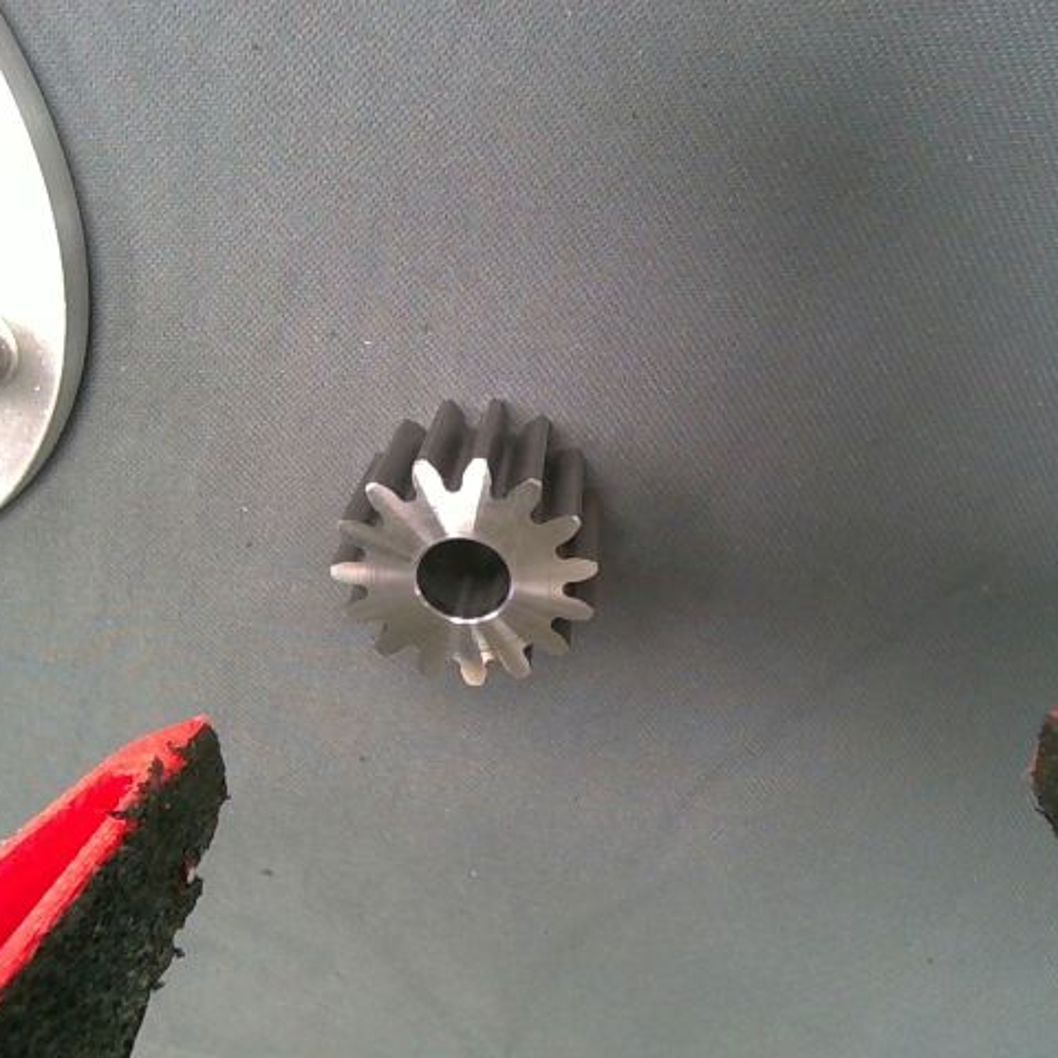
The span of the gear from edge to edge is 4.0 centimeters.
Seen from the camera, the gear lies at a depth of 14.1 centimeters.
